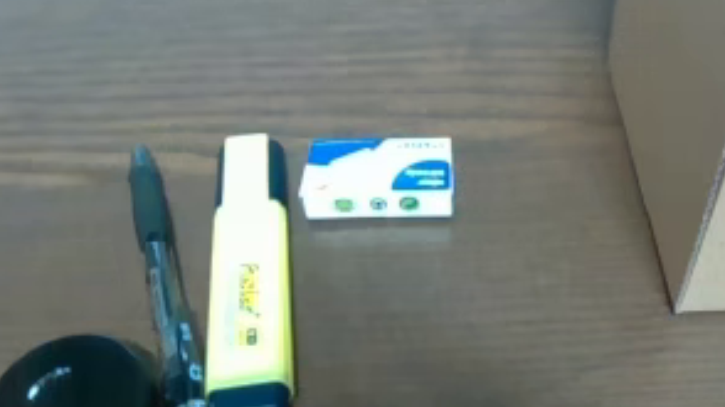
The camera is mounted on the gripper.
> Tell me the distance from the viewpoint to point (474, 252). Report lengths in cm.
27.4cm
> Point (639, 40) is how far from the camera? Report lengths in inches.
10.9in
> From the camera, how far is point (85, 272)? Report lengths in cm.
28.5cm
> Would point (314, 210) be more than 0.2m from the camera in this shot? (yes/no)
yes
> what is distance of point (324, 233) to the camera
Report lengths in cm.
28.7cm
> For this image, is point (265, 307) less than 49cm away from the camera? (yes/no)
yes
